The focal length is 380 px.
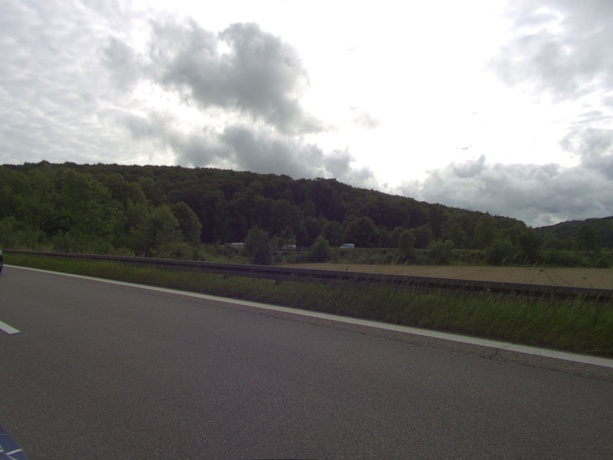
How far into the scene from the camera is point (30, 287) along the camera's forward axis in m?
10.3

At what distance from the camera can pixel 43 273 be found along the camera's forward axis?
1458cm

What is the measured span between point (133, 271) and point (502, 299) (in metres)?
10.4

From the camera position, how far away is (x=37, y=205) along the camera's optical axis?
75663mm

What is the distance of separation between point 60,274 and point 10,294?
17.6ft

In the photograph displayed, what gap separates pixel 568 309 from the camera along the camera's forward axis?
16.9ft

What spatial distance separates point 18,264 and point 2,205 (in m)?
65.7

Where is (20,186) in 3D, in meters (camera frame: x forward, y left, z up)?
(72.02, 56.09, 8.23)

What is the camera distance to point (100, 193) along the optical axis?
7173 centimetres

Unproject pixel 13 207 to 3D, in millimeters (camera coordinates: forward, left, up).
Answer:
(69136, 55223, 4057)

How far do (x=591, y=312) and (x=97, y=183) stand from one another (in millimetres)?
81968

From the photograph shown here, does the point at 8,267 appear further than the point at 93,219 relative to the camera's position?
No

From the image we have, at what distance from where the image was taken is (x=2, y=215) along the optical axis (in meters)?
69.8

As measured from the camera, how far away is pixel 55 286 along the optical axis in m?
10.4

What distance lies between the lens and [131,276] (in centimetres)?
1184

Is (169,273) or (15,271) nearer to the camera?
(169,273)

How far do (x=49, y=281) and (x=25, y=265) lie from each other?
27.7 ft

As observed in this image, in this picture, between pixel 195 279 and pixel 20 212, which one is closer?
pixel 195 279

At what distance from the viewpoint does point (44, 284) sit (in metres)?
11.2

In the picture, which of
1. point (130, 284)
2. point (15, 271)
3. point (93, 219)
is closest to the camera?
point (130, 284)

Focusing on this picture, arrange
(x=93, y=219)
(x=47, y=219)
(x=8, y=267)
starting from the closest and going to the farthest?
1. (x=8, y=267)
2. (x=93, y=219)
3. (x=47, y=219)

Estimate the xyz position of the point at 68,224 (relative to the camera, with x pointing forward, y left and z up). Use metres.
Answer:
(70.13, 45.33, 0.94)

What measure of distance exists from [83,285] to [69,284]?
39 cm
